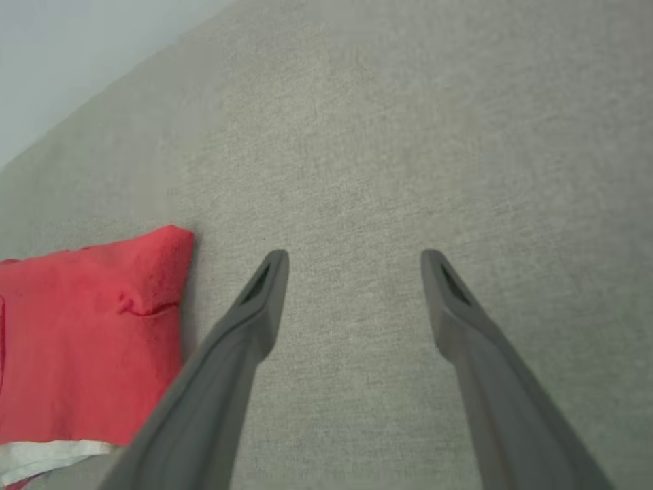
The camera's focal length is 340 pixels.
Query: Which would the camera see as farther away: the spot at pixel (643, 324) or the red jersey at (80, 333)?
Result: red jersey at (80, 333)
Query: distance camera the spot at pixel (338, 422)
(in inches) Just the number.
Result: 6.8
Query: Would you say the spot at pixel (71, 132) sits under 31 in away from the camera? True or false?
Result: True
Query: From where this photo was taken, how far away is the spot at pixel (83, 340)? (in inches) Just the number.
Result: 8.9
